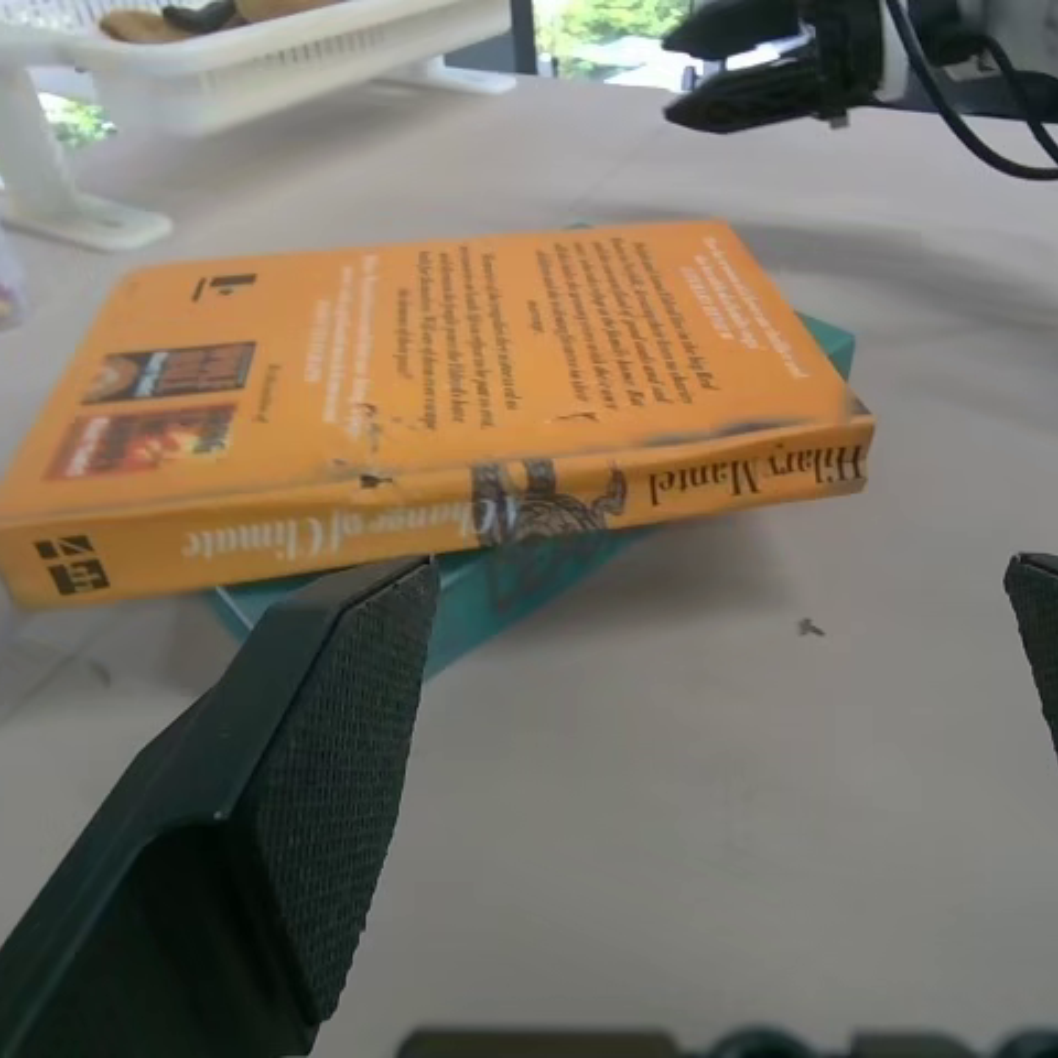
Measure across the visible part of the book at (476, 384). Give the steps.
True size ≈ 21.9 cm
Edge pixels: (20, 449), (810, 337)
Apparent size = sqrt((810 - 20)^2 + (449 - 337)^2) = 798 px
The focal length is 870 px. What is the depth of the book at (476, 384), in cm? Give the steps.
Depth = focal length * true size / apparent size = 870 * 21.9 / 798 = 23.9 cm
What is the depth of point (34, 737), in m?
0.220
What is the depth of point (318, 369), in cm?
25.2
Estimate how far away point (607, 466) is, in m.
0.217
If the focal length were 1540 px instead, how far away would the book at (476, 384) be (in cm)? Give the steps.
Depth = focal length * true size / apparent size = 1540 * 21.9 / 798 = 42.3 cm
